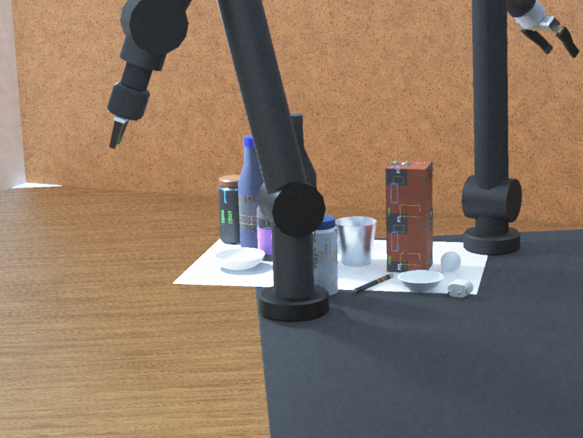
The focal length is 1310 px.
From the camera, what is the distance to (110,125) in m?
6.871

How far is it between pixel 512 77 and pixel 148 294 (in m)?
1.992

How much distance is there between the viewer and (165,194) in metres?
6.796

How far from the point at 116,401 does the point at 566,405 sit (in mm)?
2365

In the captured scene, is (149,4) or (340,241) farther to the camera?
(340,241)

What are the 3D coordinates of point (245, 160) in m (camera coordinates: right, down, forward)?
(-0.093, -0.119, 2.671)

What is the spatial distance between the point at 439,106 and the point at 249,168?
11.603 ft

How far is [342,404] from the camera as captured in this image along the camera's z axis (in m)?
1.873

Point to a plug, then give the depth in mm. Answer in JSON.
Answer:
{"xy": [460, 288], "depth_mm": 2338}

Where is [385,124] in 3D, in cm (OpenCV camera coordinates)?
(44.7, -44.7, 622.4)

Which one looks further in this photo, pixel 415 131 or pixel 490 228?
pixel 415 131

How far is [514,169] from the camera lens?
19.726 feet

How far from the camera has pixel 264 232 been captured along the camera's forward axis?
2599 mm

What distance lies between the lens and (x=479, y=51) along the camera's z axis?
8.289 feet

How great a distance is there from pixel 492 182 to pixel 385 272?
0.291 meters

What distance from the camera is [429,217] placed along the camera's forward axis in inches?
98.64

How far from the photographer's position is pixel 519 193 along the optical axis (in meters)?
2.635

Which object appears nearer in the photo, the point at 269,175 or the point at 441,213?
the point at 269,175
